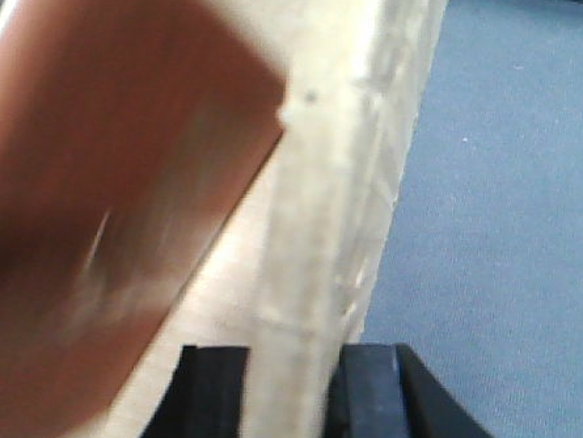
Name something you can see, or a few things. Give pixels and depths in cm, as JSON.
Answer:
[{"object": "worktop", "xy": [557, 264], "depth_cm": 55.8}, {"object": "red-brown panel", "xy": [96, 210], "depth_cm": 16.2}, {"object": "box", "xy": [379, 41], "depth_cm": 8.4}]

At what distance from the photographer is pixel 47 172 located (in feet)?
0.438

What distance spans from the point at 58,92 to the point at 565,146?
59.6 cm

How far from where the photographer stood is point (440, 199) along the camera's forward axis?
60.0cm

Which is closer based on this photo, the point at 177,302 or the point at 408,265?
the point at 177,302

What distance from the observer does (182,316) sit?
266mm

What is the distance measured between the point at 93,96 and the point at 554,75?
64.3cm

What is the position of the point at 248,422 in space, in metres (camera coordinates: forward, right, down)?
(0.086, -0.006, 0.027)

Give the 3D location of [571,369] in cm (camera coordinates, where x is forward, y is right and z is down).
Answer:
(50.5, 21.7, 11.7)

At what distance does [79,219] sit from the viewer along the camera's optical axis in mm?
156

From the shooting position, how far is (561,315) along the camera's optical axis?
1.743ft

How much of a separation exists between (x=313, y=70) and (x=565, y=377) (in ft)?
1.608

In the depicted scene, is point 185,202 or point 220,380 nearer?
point 220,380

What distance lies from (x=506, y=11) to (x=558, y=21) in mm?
58

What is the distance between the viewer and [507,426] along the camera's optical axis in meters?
0.480

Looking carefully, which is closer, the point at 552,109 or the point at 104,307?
the point at 104,307

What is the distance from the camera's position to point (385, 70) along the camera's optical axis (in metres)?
0.090

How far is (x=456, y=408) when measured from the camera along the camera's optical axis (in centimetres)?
9.1
